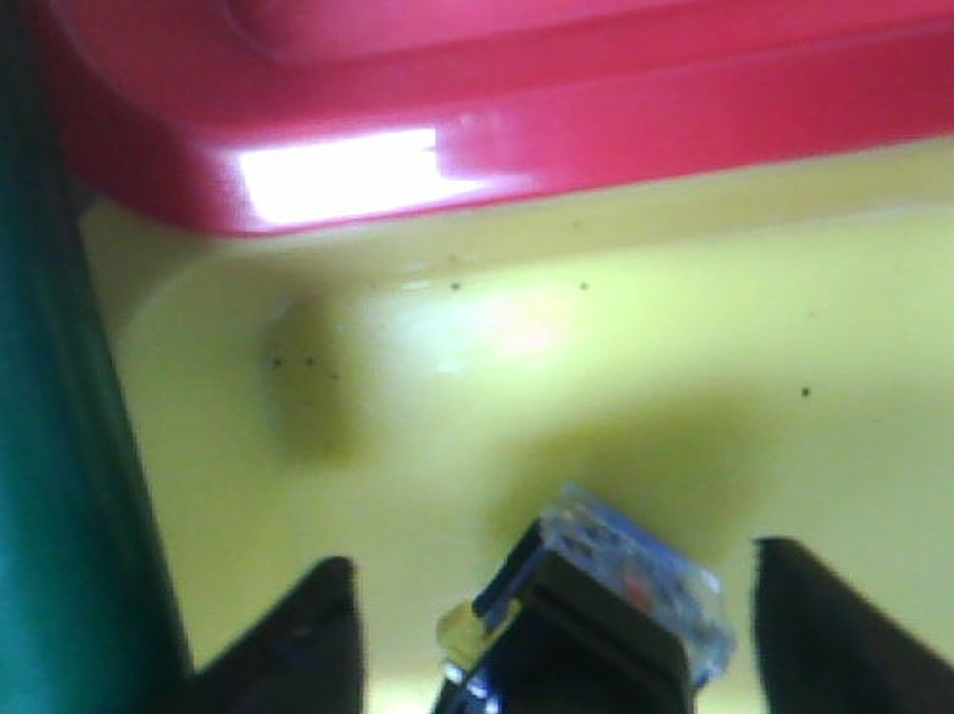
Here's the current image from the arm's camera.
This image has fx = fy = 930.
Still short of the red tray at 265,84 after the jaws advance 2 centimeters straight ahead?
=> Yes.
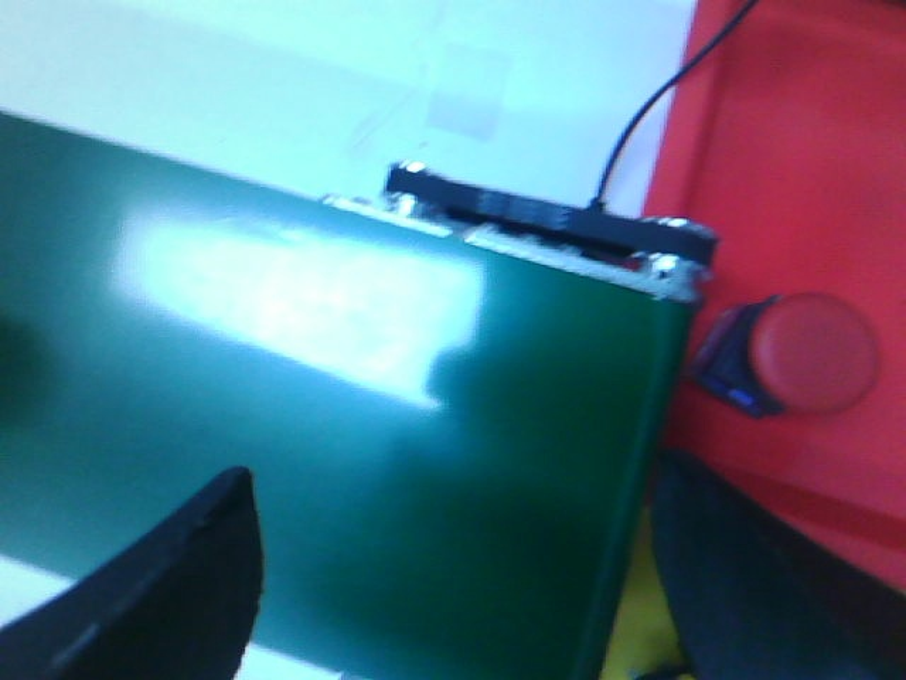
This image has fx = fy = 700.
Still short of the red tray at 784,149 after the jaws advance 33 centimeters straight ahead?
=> No.
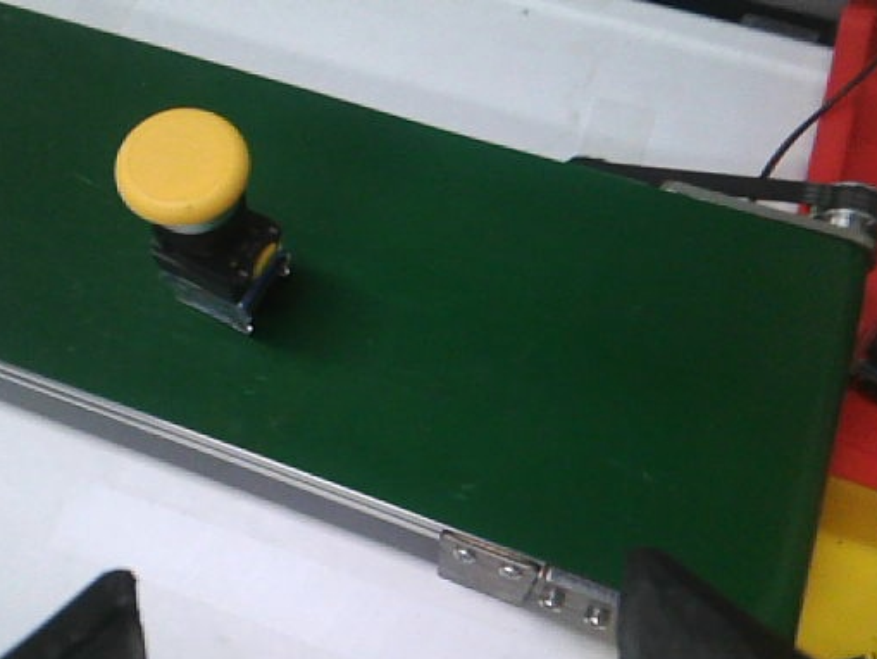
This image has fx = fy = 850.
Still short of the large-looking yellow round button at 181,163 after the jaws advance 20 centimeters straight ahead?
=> No.
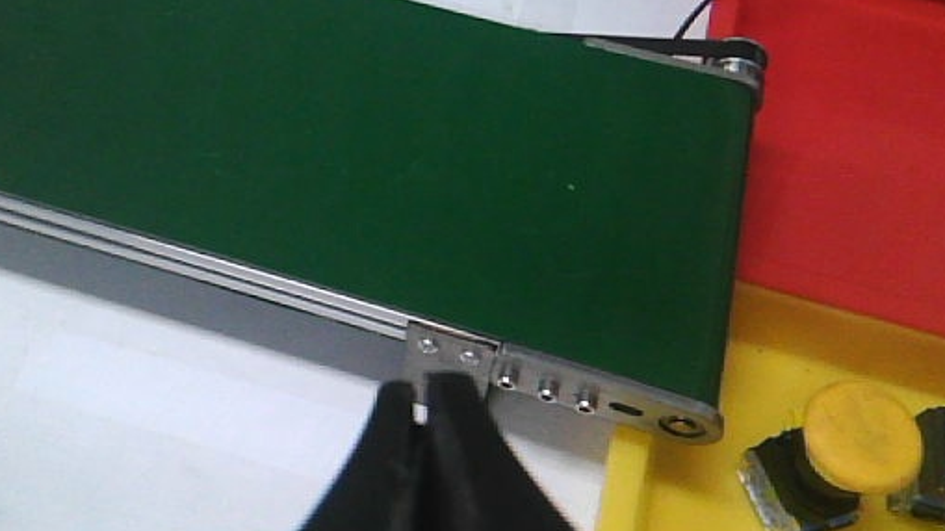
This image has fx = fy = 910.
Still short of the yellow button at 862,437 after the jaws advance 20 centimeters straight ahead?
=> No.
